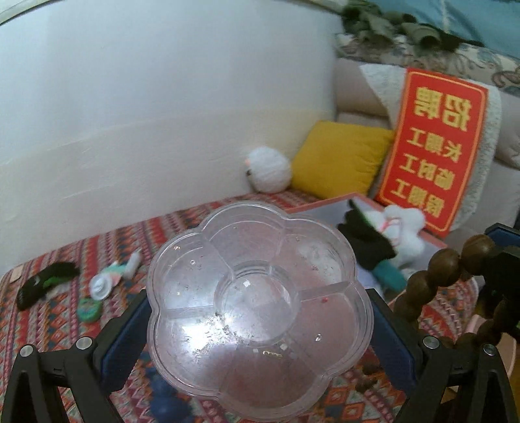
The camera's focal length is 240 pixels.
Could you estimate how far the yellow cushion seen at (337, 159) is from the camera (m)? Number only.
0.845

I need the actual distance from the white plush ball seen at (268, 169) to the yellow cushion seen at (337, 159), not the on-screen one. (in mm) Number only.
259

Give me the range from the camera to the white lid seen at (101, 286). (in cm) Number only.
42.3

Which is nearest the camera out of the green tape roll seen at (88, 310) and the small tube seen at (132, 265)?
green tape roll

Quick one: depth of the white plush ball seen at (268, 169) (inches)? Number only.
33.8

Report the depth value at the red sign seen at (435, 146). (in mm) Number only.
594

